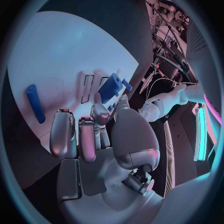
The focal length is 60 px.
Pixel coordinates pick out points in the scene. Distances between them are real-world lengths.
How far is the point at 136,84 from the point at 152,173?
1270 millimetres

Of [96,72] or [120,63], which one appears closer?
[96,72]

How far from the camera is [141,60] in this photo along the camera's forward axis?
251 mm

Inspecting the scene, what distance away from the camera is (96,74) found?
114 millimetres

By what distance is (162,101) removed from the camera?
289mm

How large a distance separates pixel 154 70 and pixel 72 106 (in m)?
1.53

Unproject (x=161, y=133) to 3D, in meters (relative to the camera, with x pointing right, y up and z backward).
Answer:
(1.847, -0.620, -1.762)

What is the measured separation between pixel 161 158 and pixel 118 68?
1910mm

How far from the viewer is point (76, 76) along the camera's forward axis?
0.09 m

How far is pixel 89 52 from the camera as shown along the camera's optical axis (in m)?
0.08

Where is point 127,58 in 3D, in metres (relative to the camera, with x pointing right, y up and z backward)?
(0.055, 0.135, -0.168)

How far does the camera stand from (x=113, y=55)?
0.12 m

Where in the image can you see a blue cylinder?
[35, 103]

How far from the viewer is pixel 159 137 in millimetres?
1545

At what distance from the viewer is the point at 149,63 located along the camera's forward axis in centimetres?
42.2

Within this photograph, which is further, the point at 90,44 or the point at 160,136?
the point at 160,136

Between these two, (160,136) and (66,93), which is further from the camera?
(160,136)
